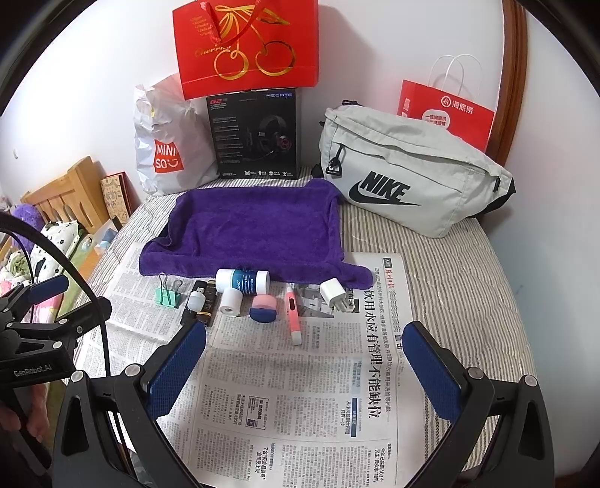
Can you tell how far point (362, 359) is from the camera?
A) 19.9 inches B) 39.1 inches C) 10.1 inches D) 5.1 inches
C
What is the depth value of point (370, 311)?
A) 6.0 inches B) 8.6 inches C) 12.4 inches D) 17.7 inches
C
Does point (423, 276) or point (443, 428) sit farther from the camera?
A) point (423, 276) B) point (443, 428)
A
